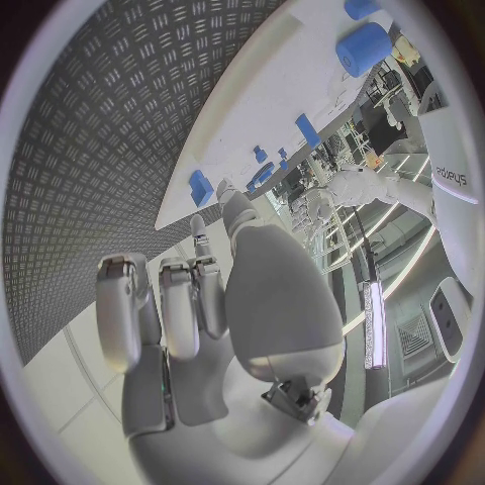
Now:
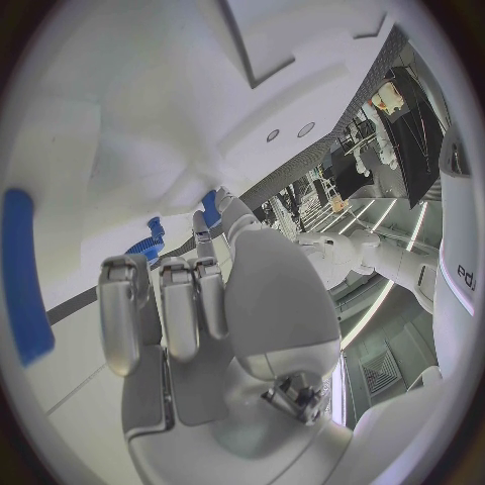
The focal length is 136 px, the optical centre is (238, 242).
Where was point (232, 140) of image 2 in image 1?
[318, 116]
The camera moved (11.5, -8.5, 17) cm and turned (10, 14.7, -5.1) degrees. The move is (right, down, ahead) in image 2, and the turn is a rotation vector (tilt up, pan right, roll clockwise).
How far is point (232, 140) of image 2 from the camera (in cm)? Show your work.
In image 1: (318, 116)
Lens distortion: too large to triangulate
Estimated depth ≈ 8.6 cm
